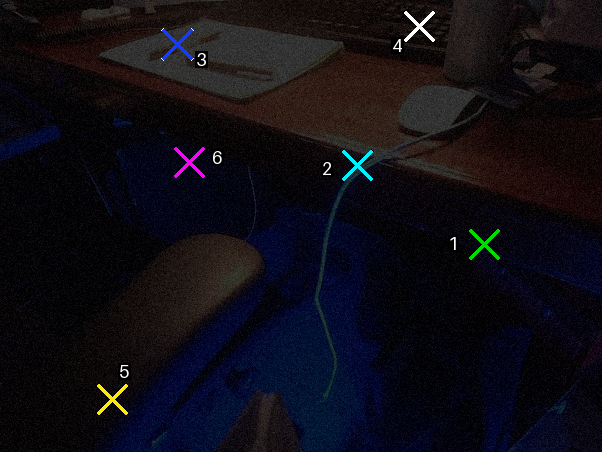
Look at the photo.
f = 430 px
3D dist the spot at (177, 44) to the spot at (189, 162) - 622 millimeters
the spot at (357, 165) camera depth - 410 millimeters
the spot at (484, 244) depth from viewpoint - 375 millimeters
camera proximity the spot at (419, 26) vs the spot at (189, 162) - The spot at (419, 26)
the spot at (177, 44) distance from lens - 643 millimeters
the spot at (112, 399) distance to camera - 270 millimeters
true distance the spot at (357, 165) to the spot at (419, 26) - 337 millimeters
